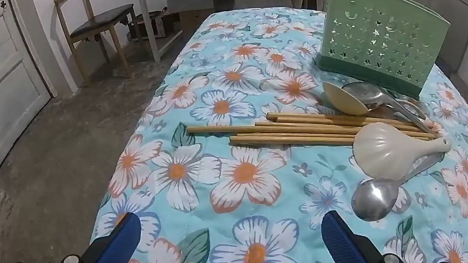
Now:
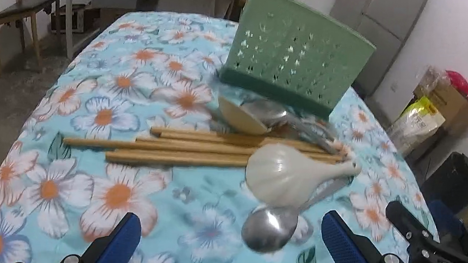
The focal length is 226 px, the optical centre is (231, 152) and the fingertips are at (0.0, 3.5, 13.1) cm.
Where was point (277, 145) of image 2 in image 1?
[378, 124]
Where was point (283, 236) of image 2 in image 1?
[386, 206]
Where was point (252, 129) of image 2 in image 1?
[356, 110]
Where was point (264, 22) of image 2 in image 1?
[348, 9]
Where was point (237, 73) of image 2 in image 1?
[332, 60]
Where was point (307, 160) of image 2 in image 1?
[404, 137]
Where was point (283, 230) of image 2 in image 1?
[385, 201]
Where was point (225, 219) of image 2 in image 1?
[338, 190]
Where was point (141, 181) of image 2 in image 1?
[263, 159]
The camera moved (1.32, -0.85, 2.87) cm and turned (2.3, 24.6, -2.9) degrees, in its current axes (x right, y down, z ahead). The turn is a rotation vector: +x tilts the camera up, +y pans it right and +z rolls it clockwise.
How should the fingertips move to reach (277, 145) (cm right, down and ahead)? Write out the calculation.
In image 1: (378, 124)
Lens distortion: too large to triangulate
Depth by eye ≈ 21.7 cm
Right of the camera = (x - centre x) * depth / focal length = (277 - 231) * 21.7 / 226 = 4.4 cm
Down from the camera = (y - centre y) * depth / focal length = (145 - 152) * 21.7 / 226 = -0.7 cm
Offset = (right, down, depth) - fingertips = (4.4, -0.7, 21.7) - (0.0, 3.5, 13.1) = (4.4, -4.2, 8.6) cm
Between the fingers? no
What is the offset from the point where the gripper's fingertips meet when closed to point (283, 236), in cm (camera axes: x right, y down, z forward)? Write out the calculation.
In image 1: (386, 206)
Lens distortion: too large to triangulate
Depth by eye ≈ 16.7 cm
Right of the camera ≈ 4.2 cm
Down from the camera ≈ 6.6 cm
Offset = (right, down, depth) - fingertips = (4.2, 6.6, 16.7) - (0.0, 3.5, 13.1) = (4.2, 3.1, 3.6) cm
Between the fingers? no
